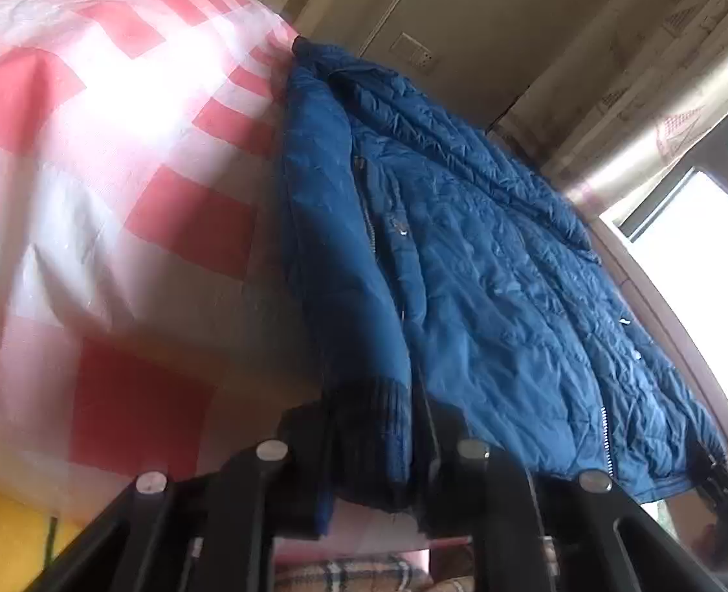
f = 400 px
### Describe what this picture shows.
A blue quilted jacket hangs beside a red-and-white checked cover, with a gripper's dark fingers around the end of one sleeve and a curtain and bright window on the right.

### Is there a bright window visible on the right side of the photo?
Yes, on the right.

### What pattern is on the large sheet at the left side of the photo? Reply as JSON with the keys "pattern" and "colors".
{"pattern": "checked", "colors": ["red", "white"]}

### Is the distance from the camera to the point at column 385, row 364 greater than the distance to the point at column 453, row 317? Reply YES or NO.
NO.

### distance from camera to the point at column 407, row 296?
20 cm.

### How far does the camera sit from the point at column 117, row 177?
14 cm.

### Which lies at the greater depth: the red-and-white checked plastic cover seen at column 52, row 174 or the blue quilted jacket seen at column 472, row 265?
The blue quilted jacket.

